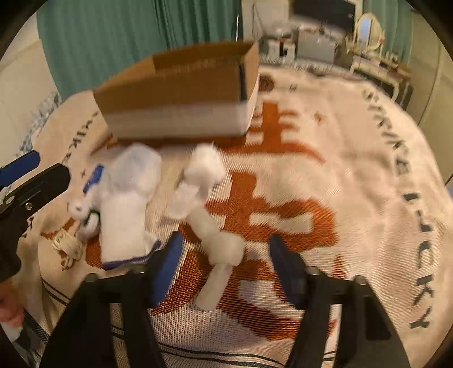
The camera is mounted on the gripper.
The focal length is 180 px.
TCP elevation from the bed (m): 0.016
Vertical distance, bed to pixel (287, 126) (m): 0.000
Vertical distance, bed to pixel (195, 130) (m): 0.029
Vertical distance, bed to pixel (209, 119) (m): 0.043
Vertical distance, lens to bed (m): 0.140
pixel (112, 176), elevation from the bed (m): 0.049
